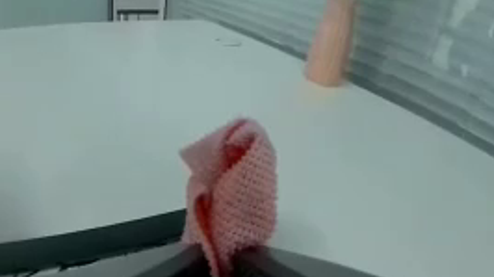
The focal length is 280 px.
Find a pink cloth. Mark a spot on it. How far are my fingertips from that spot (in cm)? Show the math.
Where the fingertips would meet: at (207, 237), depth ~ 10.7 cm
Pink cloth: at (233, 184), depth ~ 10.5 cm
Ahead = object depth - fingertip depth = 10.5 - 10.7 = -0.2 cm
Right of the fingertips ~ 1.0 cm
Down from the fingertips ~ -2.2 cm
Total distance = sqrt(ahead**2 + right**2 + down**2) = sqrt((-0.2)**2 + 1.0**2 + (-2.2)**2) = 2.4 cm
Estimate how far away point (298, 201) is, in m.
0.18
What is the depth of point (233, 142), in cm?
11.5
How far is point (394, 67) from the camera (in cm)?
37.3
